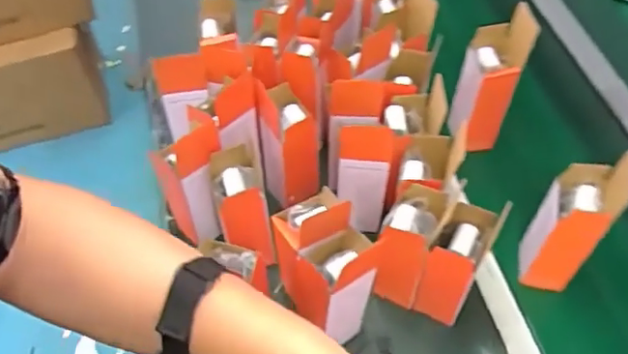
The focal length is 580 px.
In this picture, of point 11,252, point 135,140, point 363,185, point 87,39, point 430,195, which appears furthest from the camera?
point 135,140

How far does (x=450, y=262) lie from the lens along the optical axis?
62.3cm

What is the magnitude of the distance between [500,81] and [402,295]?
1.059 feet

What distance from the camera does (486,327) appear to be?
0.765 meters

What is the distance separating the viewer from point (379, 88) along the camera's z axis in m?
0.699

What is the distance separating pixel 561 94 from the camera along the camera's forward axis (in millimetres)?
1067

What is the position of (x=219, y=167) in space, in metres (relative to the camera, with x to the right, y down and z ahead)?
(-0.115, -0.011, 0.707)

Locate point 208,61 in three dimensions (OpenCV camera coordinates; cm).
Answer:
(-14.0, -15.2, 76.7)

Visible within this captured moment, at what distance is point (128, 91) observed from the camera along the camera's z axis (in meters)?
2.011

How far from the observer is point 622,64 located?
118.0 cm

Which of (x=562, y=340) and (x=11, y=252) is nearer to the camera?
(x=11, y=252)

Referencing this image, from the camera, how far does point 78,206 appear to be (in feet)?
1.316

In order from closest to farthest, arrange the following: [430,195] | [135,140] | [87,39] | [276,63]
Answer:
[430,195] < [276,63] < [87,39] < [135,140]

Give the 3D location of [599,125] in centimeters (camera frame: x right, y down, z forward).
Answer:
(49.9, -9.0, 101.5)

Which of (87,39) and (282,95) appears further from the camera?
(87,39)

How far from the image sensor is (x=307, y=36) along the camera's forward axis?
0.840 meters

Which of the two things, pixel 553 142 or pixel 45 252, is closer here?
pixel 45 252

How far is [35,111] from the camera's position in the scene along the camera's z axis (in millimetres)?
1792

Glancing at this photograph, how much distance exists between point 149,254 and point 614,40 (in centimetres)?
112.8

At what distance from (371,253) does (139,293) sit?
27.4 cm

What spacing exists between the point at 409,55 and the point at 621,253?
1.331 feet

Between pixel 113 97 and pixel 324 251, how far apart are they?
1.572 metres

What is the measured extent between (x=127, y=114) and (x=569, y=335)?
1606 millimetres
